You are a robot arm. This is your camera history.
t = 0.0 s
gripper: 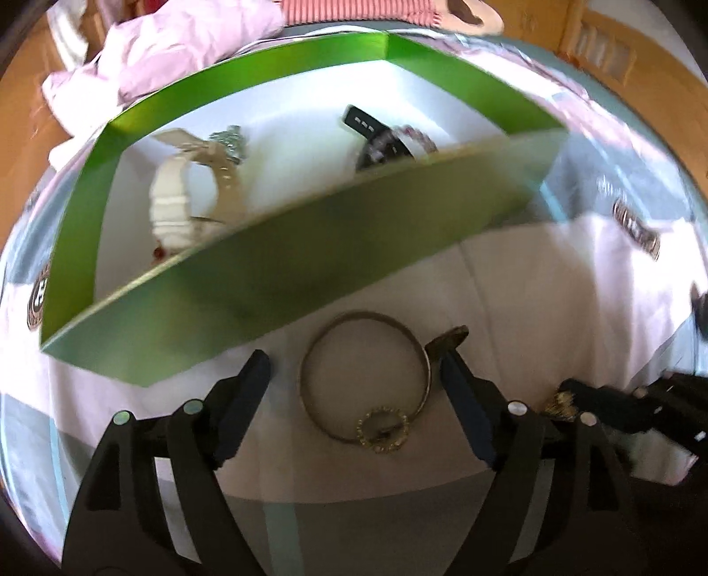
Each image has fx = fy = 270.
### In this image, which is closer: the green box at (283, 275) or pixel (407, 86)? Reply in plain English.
Of the two, the green box at (283, 275) and pixel (407, 86), the one nearest the camera is the green box at (283, 275).

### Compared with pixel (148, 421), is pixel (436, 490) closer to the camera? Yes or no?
No.

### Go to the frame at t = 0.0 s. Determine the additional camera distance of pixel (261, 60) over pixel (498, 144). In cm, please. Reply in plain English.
From the camera, pixel (261, 60) is more distant than pixel (498, 144) by 8.1 cm.

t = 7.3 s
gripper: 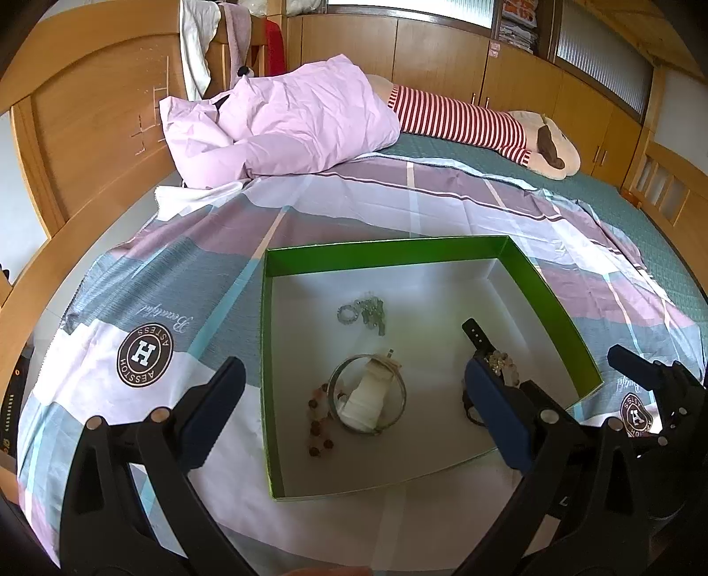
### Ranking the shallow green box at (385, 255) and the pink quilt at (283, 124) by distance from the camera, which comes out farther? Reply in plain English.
Seen from the camera, of the shallow green box at (385, 255) and the pink quilt at (283, 124) the further one is the pink quilt.

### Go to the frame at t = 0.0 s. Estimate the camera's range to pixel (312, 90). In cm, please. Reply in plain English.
The range from the camera to pixel (312, 90) is 20.8 cm.

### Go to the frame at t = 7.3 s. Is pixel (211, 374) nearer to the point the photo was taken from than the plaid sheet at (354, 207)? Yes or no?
Yes.

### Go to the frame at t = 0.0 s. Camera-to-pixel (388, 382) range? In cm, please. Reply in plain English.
The estimated depth of pixel (388, 382) from the camera is 11.5 cm.

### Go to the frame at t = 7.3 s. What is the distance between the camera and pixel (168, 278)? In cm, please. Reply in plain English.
The depth of pixel (168, 278) is 29.7 cm.

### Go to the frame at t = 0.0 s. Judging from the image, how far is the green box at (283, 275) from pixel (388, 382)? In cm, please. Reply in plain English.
Measured in 3D, the distance from the green box at (283, 275) to pixel (388, 382) is 6.5 cm.

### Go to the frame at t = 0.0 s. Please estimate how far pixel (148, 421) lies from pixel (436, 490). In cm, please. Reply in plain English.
Between pixel (148, 421) and pixel (436, 490), the distance is 11.8 cm.

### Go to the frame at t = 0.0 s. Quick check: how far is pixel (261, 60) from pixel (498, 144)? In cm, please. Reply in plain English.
Pixel (261, 60) and pixel (498, 144) sit about 20.5 cm from each other.

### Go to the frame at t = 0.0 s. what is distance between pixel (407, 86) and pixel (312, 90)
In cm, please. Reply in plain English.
Between pixel (407, 86) and pixel (312, 90), the distance is 9.2 cm.

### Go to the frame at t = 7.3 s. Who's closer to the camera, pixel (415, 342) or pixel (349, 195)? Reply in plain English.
Of pixel (349, 195) and pixel (415, 342), the one nearer the lens is pixel (415, 342).

